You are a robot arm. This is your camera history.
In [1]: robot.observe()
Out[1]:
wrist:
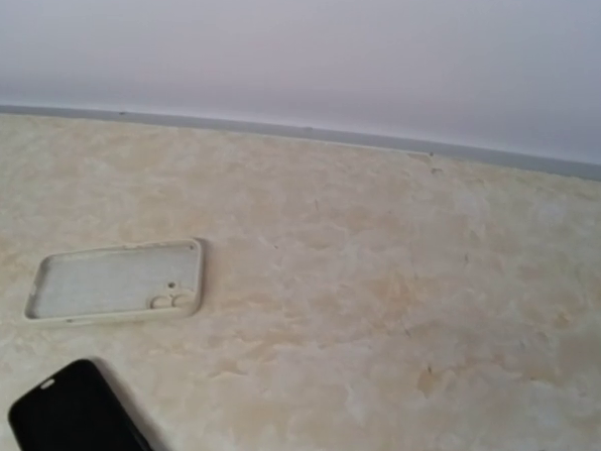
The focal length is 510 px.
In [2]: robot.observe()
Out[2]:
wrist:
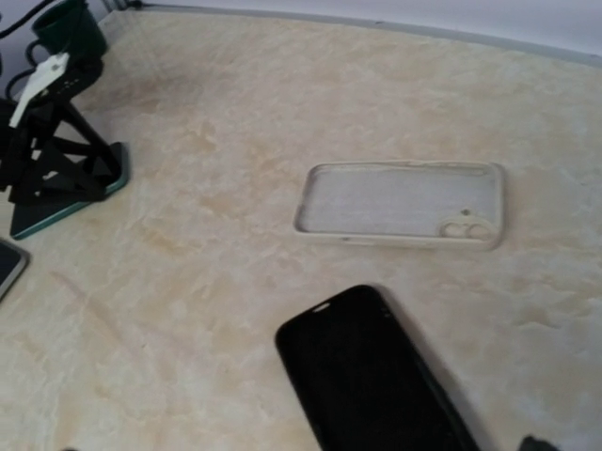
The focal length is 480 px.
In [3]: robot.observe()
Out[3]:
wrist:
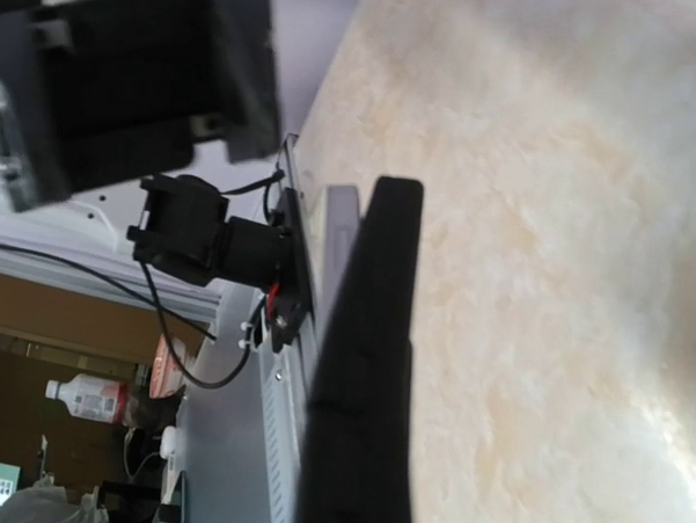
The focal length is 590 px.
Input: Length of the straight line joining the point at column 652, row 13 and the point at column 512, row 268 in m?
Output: Approximately 0.122 meters.
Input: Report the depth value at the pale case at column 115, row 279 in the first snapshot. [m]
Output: The camera is 0.418 meters from the pale case at column 115, row 279 in the first snapshot.
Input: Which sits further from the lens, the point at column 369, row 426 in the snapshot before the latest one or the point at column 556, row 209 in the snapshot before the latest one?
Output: It would be the point at column 556, row 209 in the snapshot before the latest one.
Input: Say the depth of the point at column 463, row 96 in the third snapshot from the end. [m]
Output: Maybe 0.483 meters.
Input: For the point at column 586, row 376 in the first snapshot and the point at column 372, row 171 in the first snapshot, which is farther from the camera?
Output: The point at column 372, row 171 in the first snapshot is more distant.
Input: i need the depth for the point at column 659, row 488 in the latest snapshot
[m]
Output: It's about 0.159 meters away.
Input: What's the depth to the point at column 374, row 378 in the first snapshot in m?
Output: It's about 0.340 meters away.
